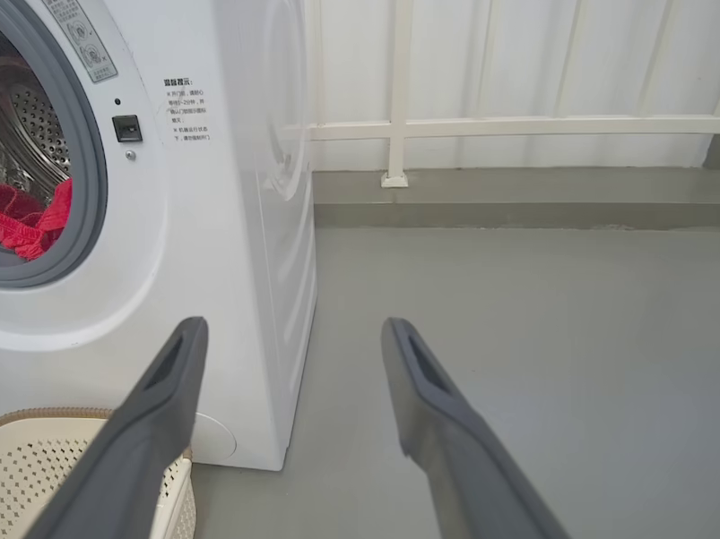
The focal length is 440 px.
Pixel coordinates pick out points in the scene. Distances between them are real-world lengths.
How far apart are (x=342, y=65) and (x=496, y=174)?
494 millimetres

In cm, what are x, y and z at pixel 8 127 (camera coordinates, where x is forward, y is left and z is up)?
(59.0, 54.2, 22.2)

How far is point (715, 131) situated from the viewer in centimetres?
111.1

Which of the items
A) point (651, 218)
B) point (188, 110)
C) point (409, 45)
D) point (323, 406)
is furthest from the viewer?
point (651, 218)

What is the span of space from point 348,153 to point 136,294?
0.818 m

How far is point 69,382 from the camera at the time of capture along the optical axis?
0.465m

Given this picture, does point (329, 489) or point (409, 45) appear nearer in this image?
point (329, 489)

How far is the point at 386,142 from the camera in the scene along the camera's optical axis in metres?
1.140

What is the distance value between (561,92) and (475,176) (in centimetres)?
26.3

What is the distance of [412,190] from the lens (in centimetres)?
112.7

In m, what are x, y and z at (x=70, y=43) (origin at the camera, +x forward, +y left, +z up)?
(0.289, 0.214, 0.170)

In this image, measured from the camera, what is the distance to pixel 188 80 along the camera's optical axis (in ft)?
0.949

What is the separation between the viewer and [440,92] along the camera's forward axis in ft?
3.512

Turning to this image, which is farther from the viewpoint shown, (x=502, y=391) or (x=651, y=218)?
(x=651, y=218)

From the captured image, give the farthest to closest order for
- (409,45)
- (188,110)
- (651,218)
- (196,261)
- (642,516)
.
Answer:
(651,218), (409,45), (642,516), (196,261), (188,110)

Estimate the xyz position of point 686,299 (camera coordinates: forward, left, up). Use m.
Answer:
(0.904, -0.587, -0.054)

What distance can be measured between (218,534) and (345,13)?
983 mm

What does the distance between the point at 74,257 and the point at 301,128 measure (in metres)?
0.323

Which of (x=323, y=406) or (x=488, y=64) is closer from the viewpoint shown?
(x=323, y=406)

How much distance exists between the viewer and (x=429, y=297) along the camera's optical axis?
0.901 meters

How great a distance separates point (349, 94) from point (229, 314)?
2.587ft

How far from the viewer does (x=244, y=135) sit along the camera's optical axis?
33.9 cm

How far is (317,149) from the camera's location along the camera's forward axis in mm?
1127
